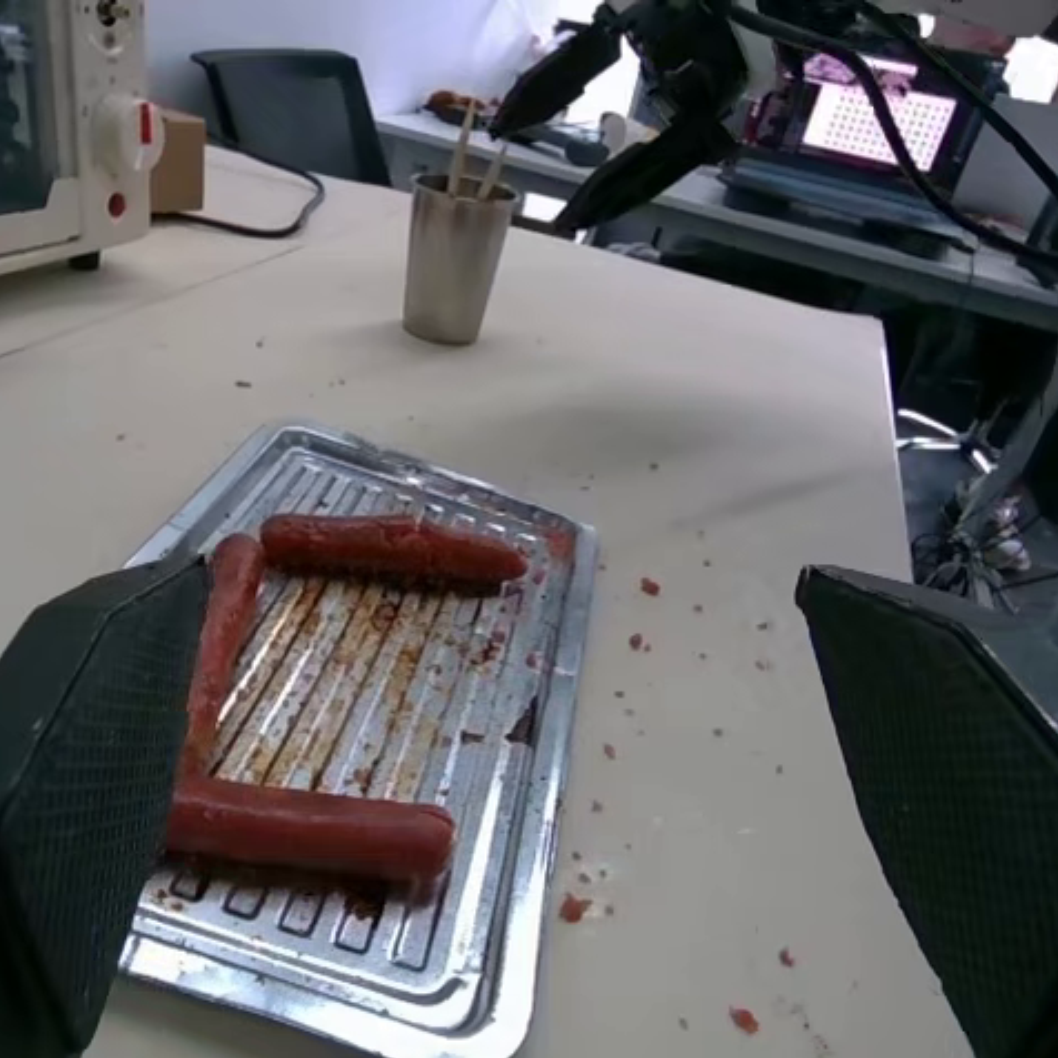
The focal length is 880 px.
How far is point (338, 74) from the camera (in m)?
1.275
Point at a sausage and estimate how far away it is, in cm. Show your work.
Location: (390, 545)
Opposite edges: (260, 534), (526, 560)
Size in the image = √((526 − 260)² + (560 − 534)²) = 267 px
Physical size ≈ 9.0 cm
Depth = focal length × physical size ÷ size in the image = 880 × 9.0 ÷ 267 = 29.7 cm
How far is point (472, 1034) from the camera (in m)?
0.169
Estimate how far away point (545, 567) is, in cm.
32.0
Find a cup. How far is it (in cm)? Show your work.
Location: (458, 232)
Opposite edges: (451, 342), (466, 178)
Size in the image = √((466 − 451)² + (342 − 178)²) = 165 px
Physical size ≈ 9.6 cm
Depth = focal length × physical size ÷ size in the image = 880 × 9.6 ÷ 165 = 51.2 cm
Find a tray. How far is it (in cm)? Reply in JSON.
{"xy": [434, 699], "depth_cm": 25.4}
